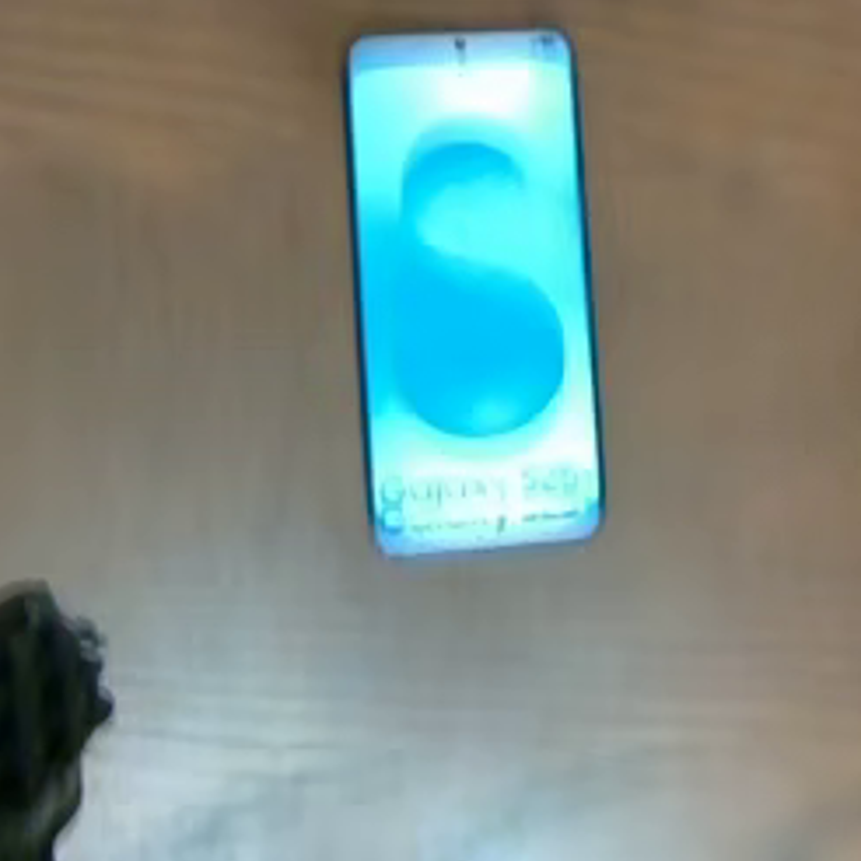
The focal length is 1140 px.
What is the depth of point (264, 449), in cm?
35.6
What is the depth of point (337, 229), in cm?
36.4
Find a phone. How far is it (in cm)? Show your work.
Location: (477, 351)
Endpoints: (456, 34), (490, 547)
Span in pixels = sqrt((490 - 456)^2 + (547 - 34)^2) = 514 px
Actual span ≈ 16.3 cm
Depth = focal length * actual span / span in pixels = 1140 * 16.3 / 514 = 36.2 cm
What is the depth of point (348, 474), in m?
0.36
